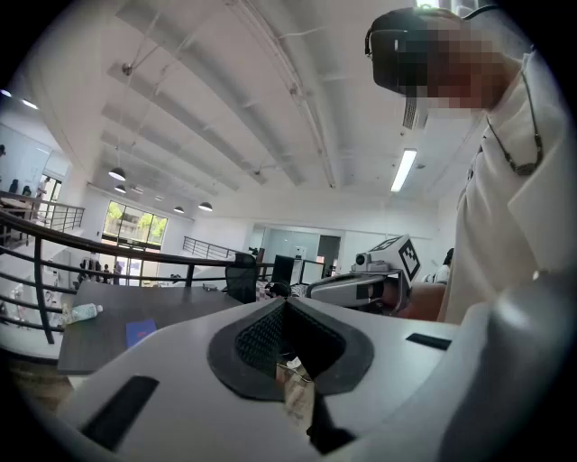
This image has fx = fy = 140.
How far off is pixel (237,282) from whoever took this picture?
Approximately 1.46 m.
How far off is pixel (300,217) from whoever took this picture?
Approximately 4.09 m.
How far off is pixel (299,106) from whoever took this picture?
Approximately 1.61 m.
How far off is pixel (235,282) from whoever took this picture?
Approximately 1.44 m.
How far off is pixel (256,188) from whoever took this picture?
Approximately 5.09 m.
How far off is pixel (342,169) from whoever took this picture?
Approximately 3.03 m.
